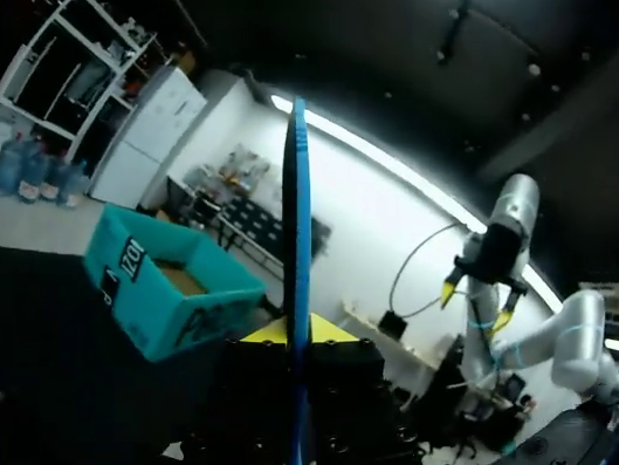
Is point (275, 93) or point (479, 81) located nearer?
point (479, 81)

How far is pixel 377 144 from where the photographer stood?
9.070ft

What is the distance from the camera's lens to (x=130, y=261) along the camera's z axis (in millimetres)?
342

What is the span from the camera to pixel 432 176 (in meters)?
2.659

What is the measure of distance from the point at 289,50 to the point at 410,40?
6.352ft

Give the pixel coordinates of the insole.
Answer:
[297, 288]

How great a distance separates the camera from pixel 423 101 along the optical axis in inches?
99.93

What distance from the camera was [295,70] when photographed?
3.195m

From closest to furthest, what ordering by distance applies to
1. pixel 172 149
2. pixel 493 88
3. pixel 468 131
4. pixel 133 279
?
pixel 133 279
pixel 493 88
pixel 468 131
pixel 172 149

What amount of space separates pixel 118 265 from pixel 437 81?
2.998 m

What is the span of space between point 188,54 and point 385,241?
11.861ft

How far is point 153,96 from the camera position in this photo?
2146mm

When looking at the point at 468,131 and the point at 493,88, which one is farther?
the point at 468,131

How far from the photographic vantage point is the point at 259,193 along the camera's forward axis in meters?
3.043

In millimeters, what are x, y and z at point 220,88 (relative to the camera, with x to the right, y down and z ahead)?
(-1332, -2165, 3101)

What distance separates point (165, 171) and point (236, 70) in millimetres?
1865

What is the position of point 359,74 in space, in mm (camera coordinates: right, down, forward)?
(690, -2092, 2765)

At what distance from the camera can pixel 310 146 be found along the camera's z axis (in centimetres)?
344.9
